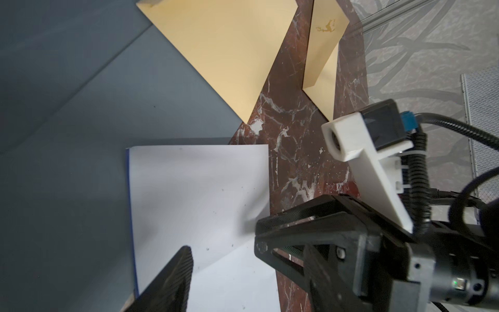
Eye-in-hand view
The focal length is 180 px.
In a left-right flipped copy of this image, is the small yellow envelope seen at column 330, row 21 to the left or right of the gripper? left
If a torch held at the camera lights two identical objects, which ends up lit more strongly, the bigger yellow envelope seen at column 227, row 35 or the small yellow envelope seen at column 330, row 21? the bigger yellow envelope
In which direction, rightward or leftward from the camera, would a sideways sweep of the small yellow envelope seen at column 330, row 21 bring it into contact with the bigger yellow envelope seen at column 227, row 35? leftward
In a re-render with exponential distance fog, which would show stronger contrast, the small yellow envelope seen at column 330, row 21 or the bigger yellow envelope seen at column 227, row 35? the bigger yellow envelope
